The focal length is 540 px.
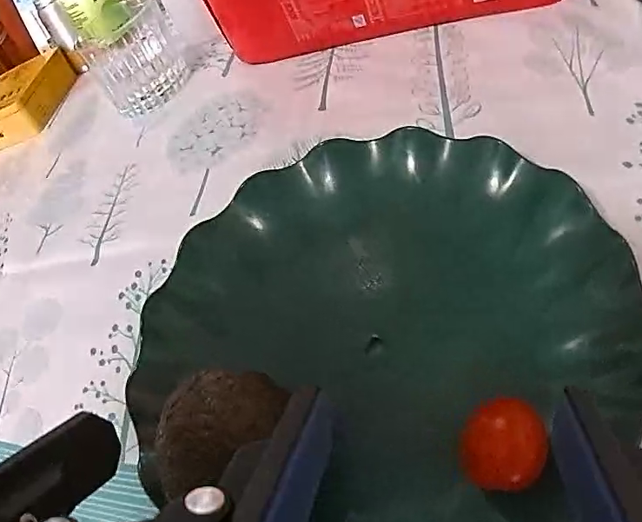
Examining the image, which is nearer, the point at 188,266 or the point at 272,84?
the point at 188,266

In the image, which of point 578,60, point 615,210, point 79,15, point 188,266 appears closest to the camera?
point 615,210

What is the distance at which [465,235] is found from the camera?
254 millimetres

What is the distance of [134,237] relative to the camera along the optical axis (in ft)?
1.165

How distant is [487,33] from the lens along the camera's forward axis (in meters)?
0.359

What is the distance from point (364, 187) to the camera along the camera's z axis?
28.6 centimetres

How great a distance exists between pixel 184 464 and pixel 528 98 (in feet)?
0.926

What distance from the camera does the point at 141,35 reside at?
0.412m

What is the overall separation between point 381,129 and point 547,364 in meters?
0.189

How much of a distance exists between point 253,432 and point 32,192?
1.267 ft

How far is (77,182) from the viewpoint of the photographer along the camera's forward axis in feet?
1.399

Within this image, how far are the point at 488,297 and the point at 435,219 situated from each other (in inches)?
2.08

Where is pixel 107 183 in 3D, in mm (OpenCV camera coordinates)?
(-178, -61, 408)

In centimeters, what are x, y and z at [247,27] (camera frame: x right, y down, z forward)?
(-6.5, -18.2, 39.1)

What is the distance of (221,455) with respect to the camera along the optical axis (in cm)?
18.5

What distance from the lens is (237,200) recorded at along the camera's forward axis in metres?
0.297

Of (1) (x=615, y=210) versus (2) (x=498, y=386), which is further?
(1) (x=615, y=210)

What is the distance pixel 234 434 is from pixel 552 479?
0.390 ft

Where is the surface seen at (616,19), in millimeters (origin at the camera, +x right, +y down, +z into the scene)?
(215, -187, 326)

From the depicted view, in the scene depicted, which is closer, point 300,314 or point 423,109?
point 300,314

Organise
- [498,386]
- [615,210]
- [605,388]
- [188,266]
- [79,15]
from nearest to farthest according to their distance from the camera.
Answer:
[605,388] → [498,386] → [615,210] → [188,266] → [79,15]

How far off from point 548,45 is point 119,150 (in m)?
0.353

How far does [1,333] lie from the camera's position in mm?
356
